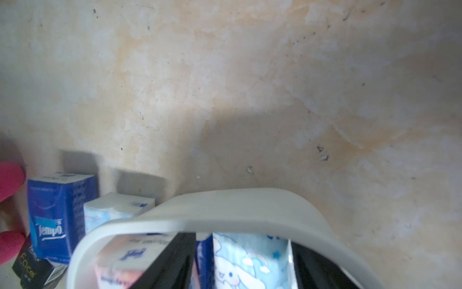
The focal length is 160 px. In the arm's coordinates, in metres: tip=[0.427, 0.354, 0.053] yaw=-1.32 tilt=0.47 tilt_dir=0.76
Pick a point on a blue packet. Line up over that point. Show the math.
Blue packet: at (58, 193)
Where the gripper would land: (247, 207)
Error right in the image ≈ -0.155 m
Error up in the image ≈ 0.008 m
Image right, in the arm's axes = (cos(yaw), sin(yaw)) = (cos(-1.32), sin(-1.32)) = (0.248, -0.969)
Image up, in the arm's axes = (-sin(yaw), cos(yaw)) = (0.969, 0.248)
Move = error right × image right + error up × image up = -0.155 × (0.248, -0.969) + 0.008 × (0.969, 0.248) = (-0.031, 0.152) m
New position = tip + move = (0.427, 0.354) + (-0.031, 0.152) = (0.396, 0.506) m
Length of the move = √((-0.031)² + 0.152²) = 0.155 m
Lined up before moving (within 0.02 m)? 0.155 ≥ 0.02, so no
